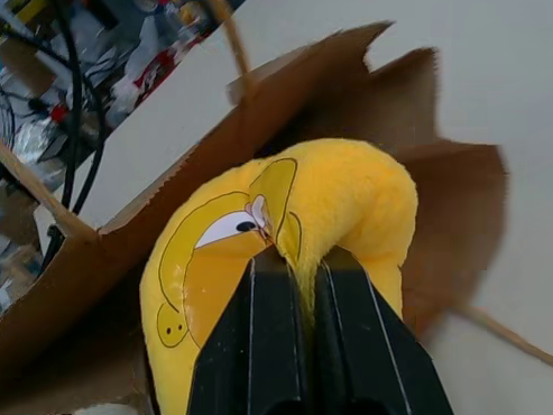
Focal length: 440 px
How far off is the surface at (358, 221) from whoever took this picture, in centimeters? Answer: 9.8
Which is closer: the surface at (504, 363), the surface at (282, 285)? Answer: surface at (282, 285)
What's the depth of the surface at (499, 359) in this frame, in centimeters? Answer: 17.7
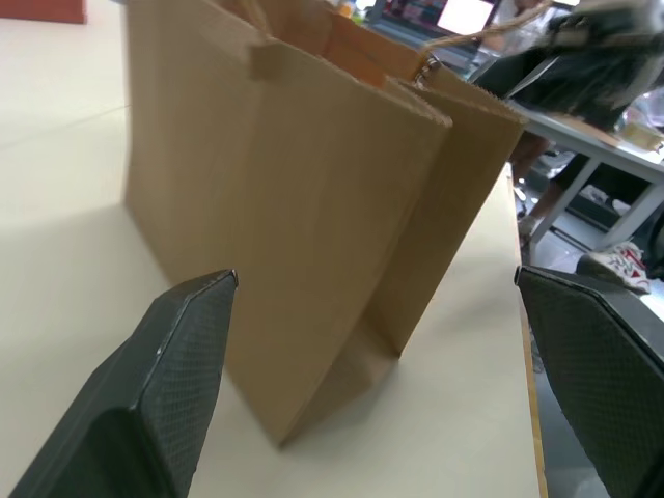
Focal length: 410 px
How far off is the surface at (277, 437) from whoever took this picture, in centimeters? Answer: 18.8
Which is closer: the surface at (569, 137), the surface at (328, 328)? Answer: surface at (328, 328)
What's the depth of the surface at (420, 159) in this frame, in centimeters? Answer: 10.4
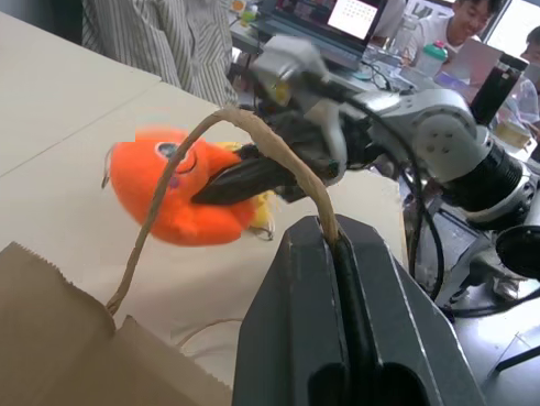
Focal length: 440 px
How far off is the surface at (415, 307) from whoever took this picture, in centimeters? Answer: 6.5
Which is closer: the surface at (260, 186), the surface at (18, 168)? Answer: surface at (260, 186)
What's the depth of the surface at (19, 173) in this frame, in centimeters? Answer: 41.7
